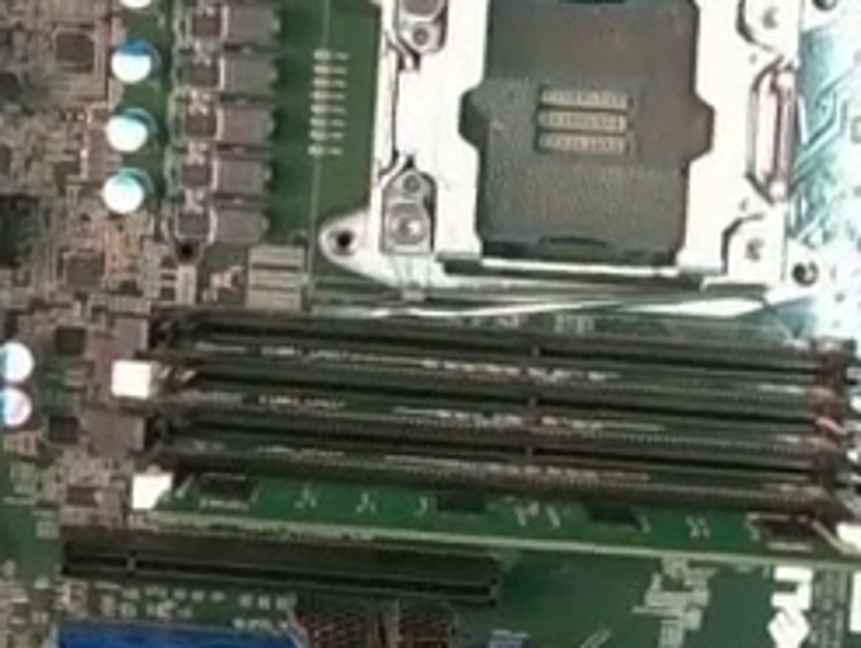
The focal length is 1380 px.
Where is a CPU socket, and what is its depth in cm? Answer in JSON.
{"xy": [582, 124], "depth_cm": 28.3}
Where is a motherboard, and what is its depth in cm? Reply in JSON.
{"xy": [498, 148], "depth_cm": 28.3}
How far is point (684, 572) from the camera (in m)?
0.29
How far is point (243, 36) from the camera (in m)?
0.28
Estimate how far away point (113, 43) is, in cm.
29.0
